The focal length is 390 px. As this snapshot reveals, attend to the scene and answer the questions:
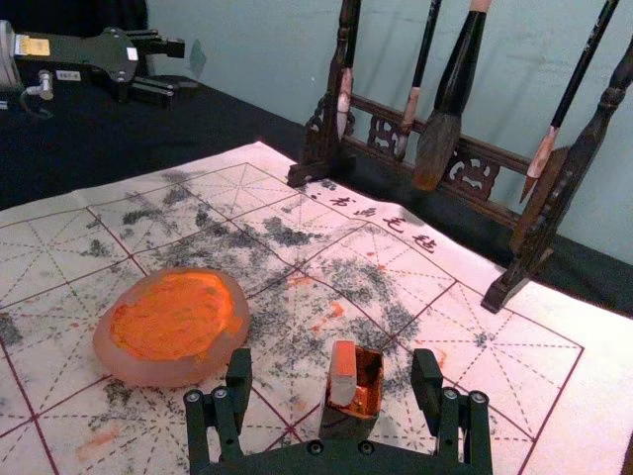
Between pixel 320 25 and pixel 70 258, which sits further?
pixel 320 25

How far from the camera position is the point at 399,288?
12.51 inches

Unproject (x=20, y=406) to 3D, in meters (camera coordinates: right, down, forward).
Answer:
(-0.163, 0.094, 0.214)

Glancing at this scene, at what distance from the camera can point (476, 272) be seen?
347 mm

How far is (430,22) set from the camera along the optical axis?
30.9 cm

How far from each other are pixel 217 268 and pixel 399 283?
152mm

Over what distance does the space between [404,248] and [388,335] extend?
106 mm

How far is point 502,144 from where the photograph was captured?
1.410 ft

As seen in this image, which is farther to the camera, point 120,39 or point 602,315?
point 120,39

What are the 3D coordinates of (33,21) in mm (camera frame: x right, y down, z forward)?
(-570, -440, 785)

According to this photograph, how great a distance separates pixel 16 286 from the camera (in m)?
0.288

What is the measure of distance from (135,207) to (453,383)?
32.8 cm

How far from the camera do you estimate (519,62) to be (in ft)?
1.291

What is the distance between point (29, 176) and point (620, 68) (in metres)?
0.531

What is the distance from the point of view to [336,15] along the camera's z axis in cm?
53.0

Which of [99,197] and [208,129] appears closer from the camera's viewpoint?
[99,197]

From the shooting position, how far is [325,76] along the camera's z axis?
57.6 cm
